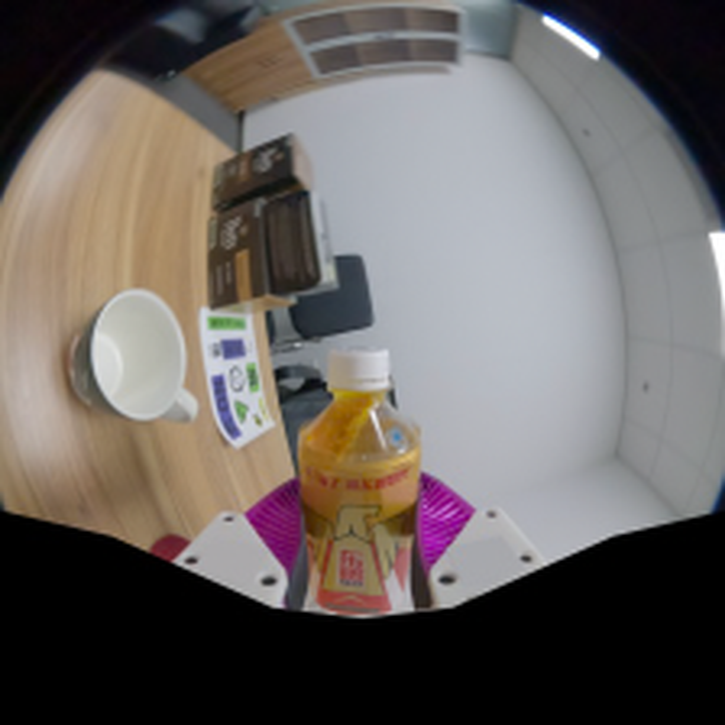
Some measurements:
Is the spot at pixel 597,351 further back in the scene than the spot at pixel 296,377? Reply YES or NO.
YES
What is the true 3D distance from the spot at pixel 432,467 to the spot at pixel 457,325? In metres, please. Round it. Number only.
0.9
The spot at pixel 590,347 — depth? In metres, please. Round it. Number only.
1.4
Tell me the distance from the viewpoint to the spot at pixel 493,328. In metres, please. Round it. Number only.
1.5
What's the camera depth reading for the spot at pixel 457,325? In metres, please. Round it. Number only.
1.5
